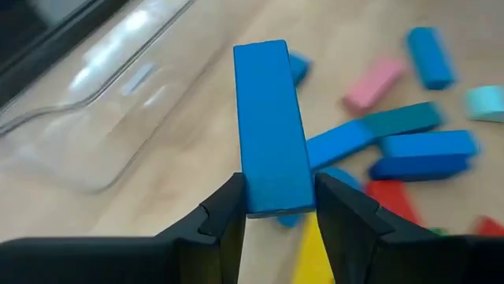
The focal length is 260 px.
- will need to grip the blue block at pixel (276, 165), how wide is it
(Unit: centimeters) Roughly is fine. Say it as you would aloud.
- Three centimetres
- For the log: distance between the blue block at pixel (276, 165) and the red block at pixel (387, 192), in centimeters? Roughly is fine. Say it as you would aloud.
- Twelve centimetres
